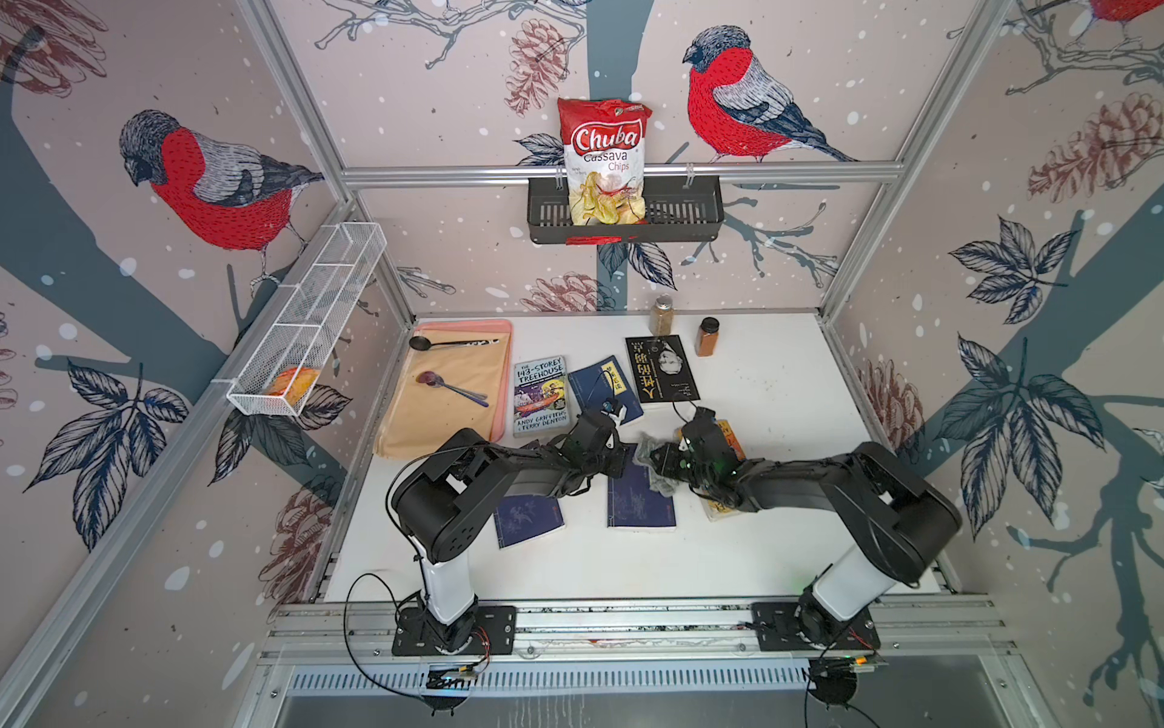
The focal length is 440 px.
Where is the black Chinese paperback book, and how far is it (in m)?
(662, 372), 1.085 m
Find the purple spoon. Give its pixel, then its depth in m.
(428, 377), 1.091 m
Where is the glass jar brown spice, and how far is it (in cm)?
(662, 320), 112.6 cm
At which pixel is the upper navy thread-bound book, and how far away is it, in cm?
(593, 384), 107.7 cm
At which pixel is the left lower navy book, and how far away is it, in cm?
(519, 520), 86.3 cm
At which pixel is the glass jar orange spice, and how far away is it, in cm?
(705, 341), 109.7 cm
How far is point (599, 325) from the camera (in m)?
1.216
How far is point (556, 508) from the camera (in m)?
0.864
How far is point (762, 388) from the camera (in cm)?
107.3
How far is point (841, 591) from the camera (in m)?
0.599
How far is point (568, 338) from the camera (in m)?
1.163
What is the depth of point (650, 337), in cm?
117.8
